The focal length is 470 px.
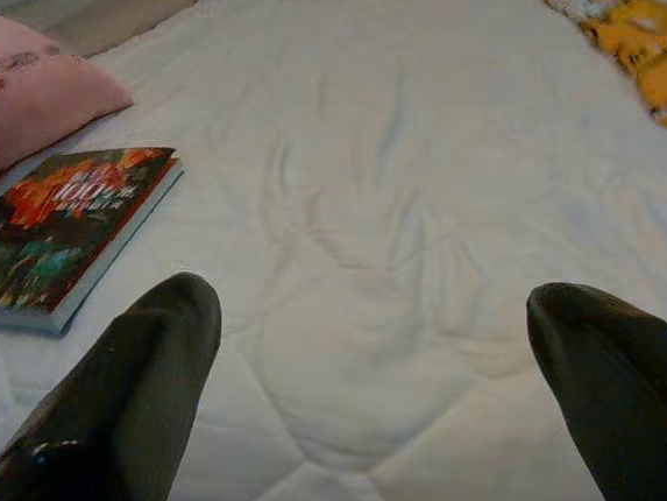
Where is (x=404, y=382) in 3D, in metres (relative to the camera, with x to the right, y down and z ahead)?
(0.042, 0.078, 0.275)

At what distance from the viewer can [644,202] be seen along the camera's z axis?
363 mm

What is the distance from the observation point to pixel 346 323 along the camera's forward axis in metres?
0.304

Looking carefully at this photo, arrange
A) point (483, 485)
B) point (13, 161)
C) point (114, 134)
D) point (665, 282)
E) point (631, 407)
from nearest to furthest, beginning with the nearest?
1. point (631, 407)
2. point (483, 485)
3. point (665, 282)
4. point (13, 161)
5. point (114, 134)

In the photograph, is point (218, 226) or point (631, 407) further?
point (218, 226)

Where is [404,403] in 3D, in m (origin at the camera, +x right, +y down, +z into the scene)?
(0.041, 0.088, 0.269)

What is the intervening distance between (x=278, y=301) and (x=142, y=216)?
162 millimetres

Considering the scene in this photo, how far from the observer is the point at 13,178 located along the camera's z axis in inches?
18.35

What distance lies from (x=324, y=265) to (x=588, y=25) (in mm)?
620

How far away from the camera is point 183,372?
79mm

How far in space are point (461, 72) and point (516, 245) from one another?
14.24 inches

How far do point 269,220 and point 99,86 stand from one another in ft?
1.036

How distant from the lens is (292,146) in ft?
1.629

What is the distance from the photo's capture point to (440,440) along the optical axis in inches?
10.15

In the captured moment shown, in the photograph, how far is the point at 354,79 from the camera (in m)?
0.633

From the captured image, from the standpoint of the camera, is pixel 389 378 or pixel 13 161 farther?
pixel 13 161

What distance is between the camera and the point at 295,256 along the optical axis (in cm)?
35.5

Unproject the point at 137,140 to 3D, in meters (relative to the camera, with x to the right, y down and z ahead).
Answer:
(-0.224, -0.126, 0.543)

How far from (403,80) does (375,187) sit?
25.9cm

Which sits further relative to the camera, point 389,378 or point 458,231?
point 458,231

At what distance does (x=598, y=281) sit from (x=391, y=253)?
0.139 m

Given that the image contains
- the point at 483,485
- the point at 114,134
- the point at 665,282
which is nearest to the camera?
the point at 483,485

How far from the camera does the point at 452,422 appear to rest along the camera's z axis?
261 millimetres
